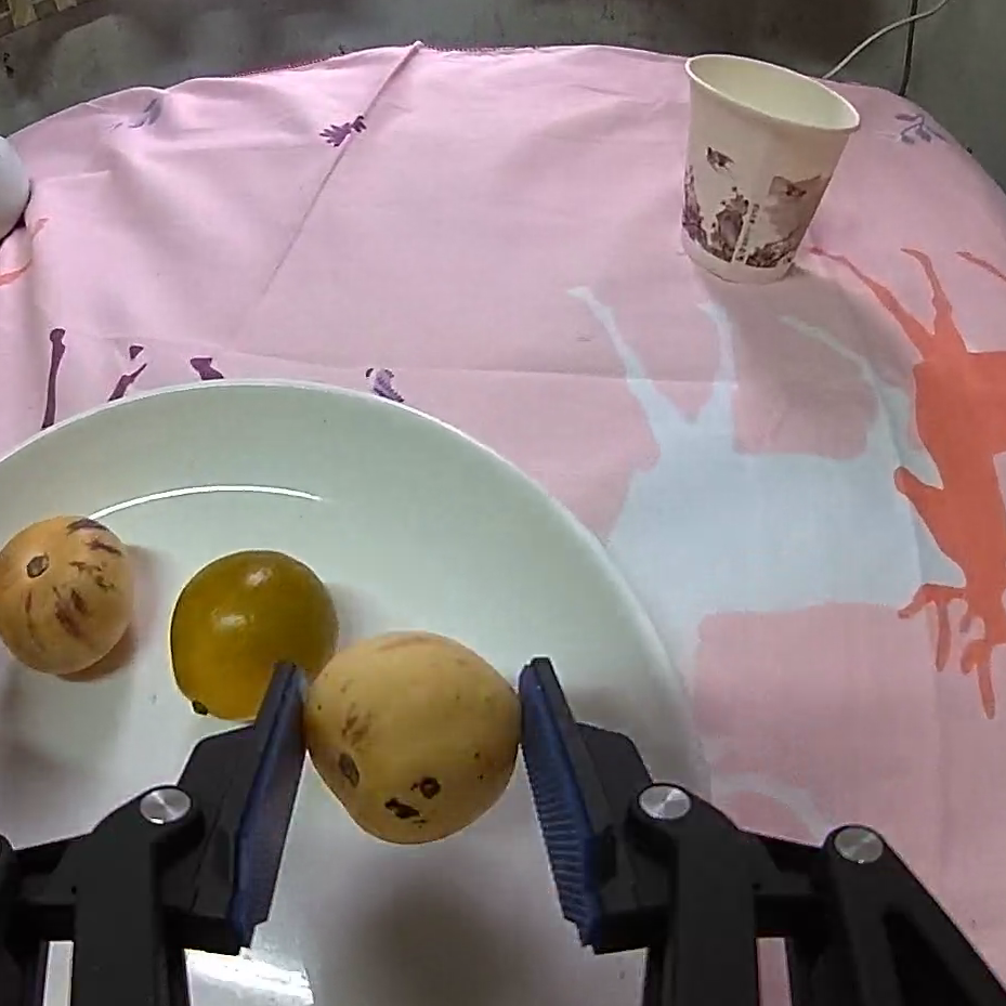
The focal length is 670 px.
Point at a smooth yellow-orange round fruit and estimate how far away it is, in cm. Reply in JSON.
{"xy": [255, 612], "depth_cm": 14.5}
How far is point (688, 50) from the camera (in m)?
0.72
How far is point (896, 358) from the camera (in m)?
0.20
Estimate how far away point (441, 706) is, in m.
0.10
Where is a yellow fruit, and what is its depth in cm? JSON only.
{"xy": [412, 719], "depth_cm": 10.1}
